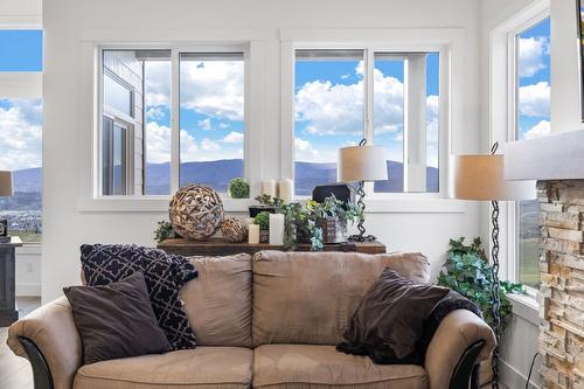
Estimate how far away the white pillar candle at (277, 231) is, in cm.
342.0
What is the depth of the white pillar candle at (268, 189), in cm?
391.4
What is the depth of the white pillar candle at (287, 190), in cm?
386.7
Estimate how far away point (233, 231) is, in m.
3.463
